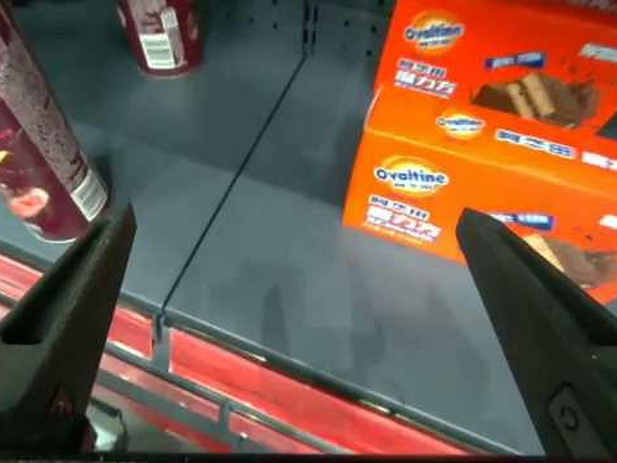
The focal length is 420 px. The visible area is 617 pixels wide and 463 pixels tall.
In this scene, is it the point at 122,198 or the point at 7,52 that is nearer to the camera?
the point at 7,52

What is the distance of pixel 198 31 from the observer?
37.2 cm

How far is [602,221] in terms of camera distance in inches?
9.11

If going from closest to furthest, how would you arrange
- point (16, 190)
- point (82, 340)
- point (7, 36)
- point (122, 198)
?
1. point (82, 340)
2. point (7, 36)
3. point (16, 190)
4. point (122, 198)

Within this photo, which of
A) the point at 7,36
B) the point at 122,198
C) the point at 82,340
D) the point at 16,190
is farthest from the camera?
the point at 122,198

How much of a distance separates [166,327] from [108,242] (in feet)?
0.601

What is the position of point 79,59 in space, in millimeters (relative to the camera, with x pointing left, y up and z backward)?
(223, 168, -393)

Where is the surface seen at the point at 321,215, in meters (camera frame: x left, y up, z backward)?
(-0.010, 0.012, -0.314)

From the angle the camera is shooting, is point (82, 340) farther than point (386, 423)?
No

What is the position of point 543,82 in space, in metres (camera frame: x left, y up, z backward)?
(-0.175, 0.111, -0.329)

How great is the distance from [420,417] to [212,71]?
329mm

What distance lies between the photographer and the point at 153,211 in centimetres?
30.8

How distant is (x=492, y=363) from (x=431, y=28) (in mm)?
234

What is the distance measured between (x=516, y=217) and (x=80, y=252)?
230mm

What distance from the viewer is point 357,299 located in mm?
283

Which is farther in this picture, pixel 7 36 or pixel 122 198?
pixel 122 198

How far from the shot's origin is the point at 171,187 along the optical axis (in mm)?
320

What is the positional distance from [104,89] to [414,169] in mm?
295

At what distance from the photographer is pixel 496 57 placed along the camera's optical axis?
32.1 cm

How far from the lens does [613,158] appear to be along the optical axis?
0.225m

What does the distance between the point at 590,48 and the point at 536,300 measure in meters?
0.287

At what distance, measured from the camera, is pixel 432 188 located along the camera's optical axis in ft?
0.822

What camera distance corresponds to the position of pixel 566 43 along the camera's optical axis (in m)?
0.301
